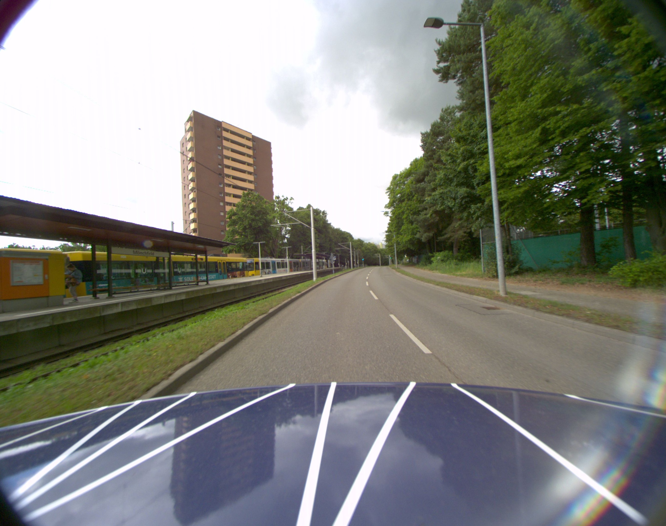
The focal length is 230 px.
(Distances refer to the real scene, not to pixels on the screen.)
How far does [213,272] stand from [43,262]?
51.8ft

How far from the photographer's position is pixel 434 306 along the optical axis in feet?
27.8

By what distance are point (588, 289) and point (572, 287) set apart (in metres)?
0.55

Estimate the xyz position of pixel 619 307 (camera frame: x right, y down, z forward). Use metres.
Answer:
(7.39, 1.10, 6.07)

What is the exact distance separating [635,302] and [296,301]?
10.7m

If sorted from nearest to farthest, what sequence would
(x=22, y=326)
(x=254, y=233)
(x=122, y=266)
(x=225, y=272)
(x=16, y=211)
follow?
(x=22, y=326) < (x=16, y=211) < (x=122, y=266) < (x=225, y=272) < (x=254, y=233)

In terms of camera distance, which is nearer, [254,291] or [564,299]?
[564,299]

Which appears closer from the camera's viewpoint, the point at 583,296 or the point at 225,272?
the point at 583,296

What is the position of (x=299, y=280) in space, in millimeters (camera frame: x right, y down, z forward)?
(-4800, 1978, 31857)

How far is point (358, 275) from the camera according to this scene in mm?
26906

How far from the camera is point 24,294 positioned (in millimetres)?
7867

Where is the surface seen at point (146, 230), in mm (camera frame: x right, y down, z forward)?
(-8467, -1593, 10516)

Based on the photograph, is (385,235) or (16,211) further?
(385,235)

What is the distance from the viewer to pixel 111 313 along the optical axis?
7825mm

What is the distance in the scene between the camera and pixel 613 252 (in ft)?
37.4

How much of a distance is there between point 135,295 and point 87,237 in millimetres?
4023

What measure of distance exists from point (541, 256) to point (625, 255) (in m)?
3.99

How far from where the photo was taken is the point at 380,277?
2322cm

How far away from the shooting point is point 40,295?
8243 millimetres

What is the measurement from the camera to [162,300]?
9.83m

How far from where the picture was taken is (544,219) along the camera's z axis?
10.0 m

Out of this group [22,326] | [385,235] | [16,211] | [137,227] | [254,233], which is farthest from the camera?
[385,235]

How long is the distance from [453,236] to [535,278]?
48.4 feet
